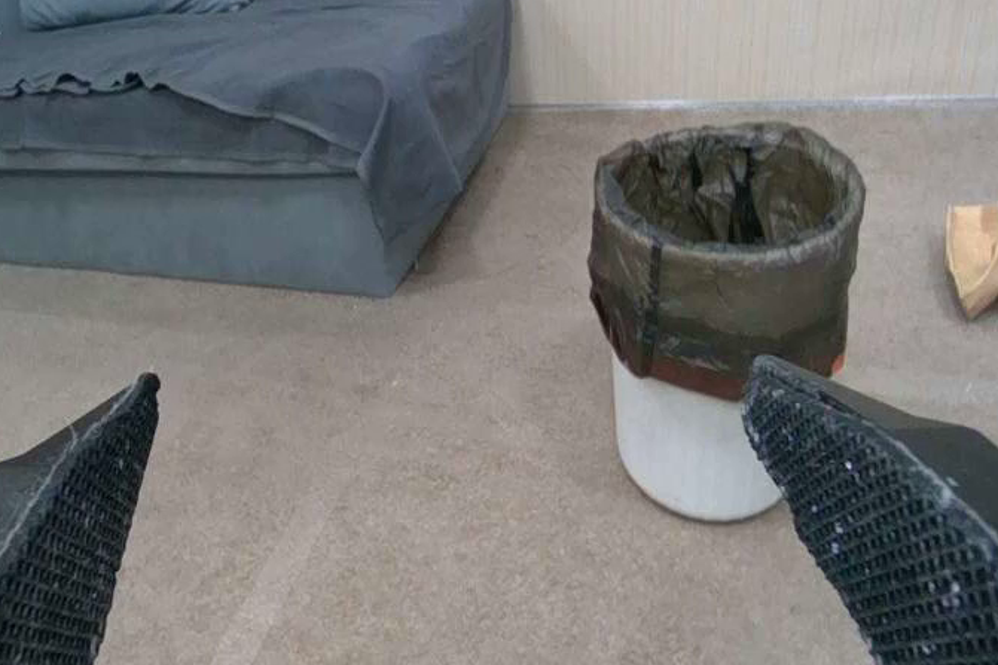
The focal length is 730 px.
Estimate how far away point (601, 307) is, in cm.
75.8
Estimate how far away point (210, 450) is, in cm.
96.3
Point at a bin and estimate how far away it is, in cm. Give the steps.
Position in the image: (722, 305)
Edges: (596, 312), (848, 330)
Span in the image = √((848 - 596)² + (330 - 312)²) = 253 px
True span ≈ 23.5 cm
Distance from the camera = focal length × true span / span in the image = 730 × 23.5 / 253 = 67.8 cm
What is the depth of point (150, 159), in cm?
125.5
